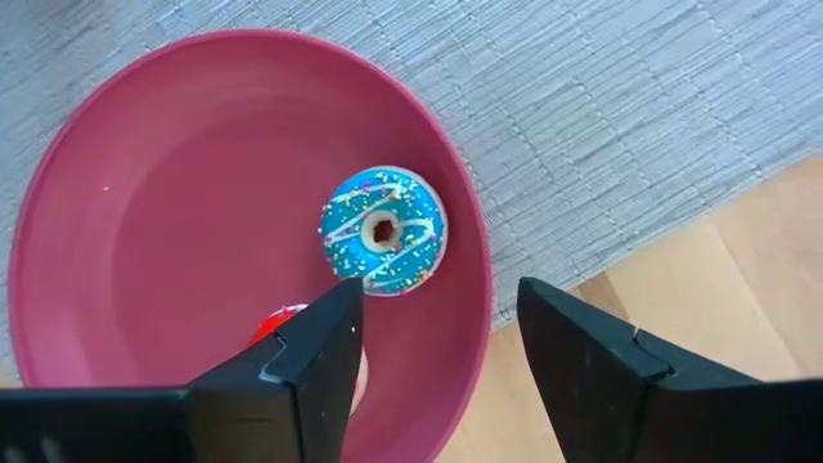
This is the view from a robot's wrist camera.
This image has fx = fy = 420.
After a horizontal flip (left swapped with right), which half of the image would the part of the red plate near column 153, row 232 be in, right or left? Right
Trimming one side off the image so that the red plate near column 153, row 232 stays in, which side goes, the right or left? Right
